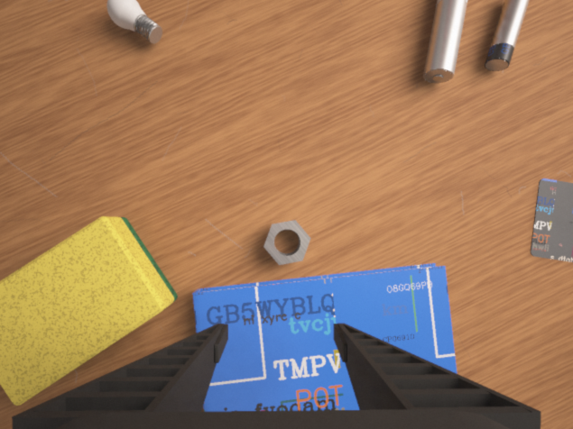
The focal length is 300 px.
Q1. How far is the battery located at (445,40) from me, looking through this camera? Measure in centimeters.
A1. 19.1 cm

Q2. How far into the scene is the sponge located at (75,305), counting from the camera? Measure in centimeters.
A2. 17.0 cm

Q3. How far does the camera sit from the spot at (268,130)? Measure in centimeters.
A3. 20.3 cm

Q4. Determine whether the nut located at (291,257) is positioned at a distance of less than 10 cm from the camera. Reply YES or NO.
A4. NO

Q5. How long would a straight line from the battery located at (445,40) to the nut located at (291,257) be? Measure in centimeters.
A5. 16.7 cm

